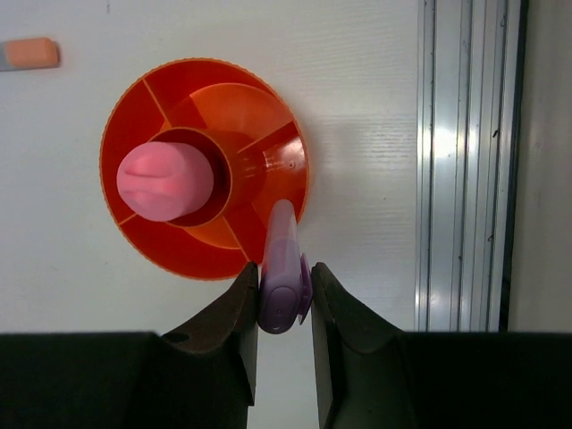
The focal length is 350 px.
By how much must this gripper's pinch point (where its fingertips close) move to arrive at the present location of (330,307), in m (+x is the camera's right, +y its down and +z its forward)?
(0.013, 0.002, -0.054)

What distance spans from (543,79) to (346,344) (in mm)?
319

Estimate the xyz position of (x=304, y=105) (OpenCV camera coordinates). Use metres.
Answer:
(0.010, -0.099, 0.309)

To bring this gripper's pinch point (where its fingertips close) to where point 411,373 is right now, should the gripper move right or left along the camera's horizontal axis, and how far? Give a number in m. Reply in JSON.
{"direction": "right", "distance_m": 0.016}

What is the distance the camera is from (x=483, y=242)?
0.33 meters

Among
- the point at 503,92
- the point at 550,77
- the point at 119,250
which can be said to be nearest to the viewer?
the point at 550,77

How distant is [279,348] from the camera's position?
358 mm

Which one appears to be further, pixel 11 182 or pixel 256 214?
pixel 11 182

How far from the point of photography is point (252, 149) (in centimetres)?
25.1

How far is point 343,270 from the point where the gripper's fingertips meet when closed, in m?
0.19

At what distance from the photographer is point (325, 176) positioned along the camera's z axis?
31.8cm

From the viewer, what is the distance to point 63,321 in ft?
1.28

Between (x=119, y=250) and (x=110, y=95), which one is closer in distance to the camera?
(x=110, y=95)

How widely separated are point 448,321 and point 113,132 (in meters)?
0.33

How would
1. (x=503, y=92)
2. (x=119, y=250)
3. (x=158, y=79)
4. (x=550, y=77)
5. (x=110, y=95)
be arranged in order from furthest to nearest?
1. (x=119, y=250)
2. (x=110, y=95)
3. (x=503, y=92)
4. (x=550, y=77)
5. (x=158, y=79)

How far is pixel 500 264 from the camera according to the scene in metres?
0.34

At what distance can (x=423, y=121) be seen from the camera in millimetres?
307

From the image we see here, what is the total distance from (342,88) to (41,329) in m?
0.42

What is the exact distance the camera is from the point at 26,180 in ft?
1.19

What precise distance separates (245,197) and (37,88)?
0.26 meters

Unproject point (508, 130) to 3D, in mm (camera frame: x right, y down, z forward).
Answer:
(193, -79, 311)

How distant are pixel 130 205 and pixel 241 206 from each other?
9.6 centimetres

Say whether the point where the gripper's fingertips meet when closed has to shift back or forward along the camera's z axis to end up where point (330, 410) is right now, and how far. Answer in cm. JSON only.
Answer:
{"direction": "back", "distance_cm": 6.3}

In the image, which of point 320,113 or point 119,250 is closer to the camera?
point 320,113

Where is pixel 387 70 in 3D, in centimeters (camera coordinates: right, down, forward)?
(8.0, -12.5, 29.4)

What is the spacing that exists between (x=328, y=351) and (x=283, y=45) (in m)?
0.28

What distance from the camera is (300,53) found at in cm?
30.1
